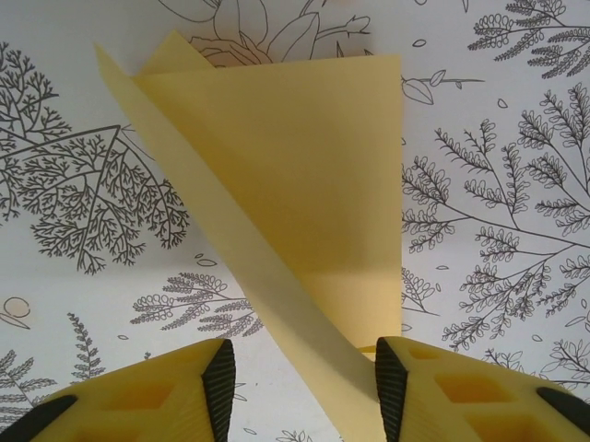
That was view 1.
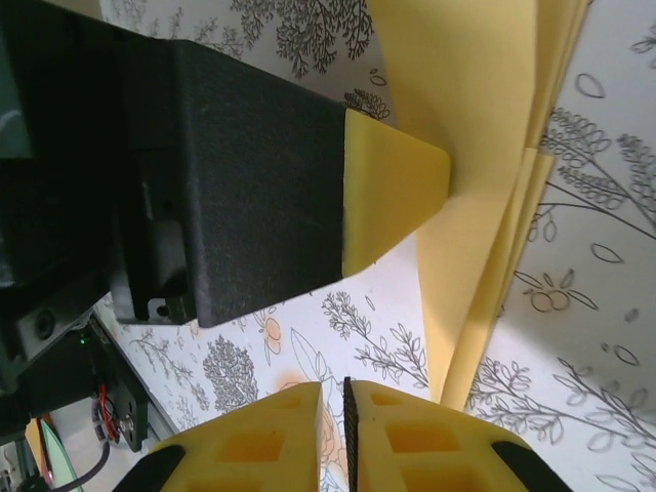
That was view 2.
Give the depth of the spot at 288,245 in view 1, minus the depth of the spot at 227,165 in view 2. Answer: 3.8 centimetres
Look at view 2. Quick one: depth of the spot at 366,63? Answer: 12.5 centimetres
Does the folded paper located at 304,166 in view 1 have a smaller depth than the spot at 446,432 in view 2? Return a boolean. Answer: false
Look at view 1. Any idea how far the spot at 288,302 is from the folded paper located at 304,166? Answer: 4.1 centimetres
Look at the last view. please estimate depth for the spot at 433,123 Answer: 10.9 centimetres
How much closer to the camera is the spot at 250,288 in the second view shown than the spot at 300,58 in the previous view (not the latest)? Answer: 2.2 centimetres
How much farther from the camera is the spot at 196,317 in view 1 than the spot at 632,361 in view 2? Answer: 3.5 centimetres
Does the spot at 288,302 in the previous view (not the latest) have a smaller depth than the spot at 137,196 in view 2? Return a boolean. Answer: false
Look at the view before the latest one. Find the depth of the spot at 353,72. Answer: 10.0 centimetres
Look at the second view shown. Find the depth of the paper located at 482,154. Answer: 10.2 centimetres
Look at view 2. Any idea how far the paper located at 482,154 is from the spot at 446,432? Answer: 6.8 centimetres
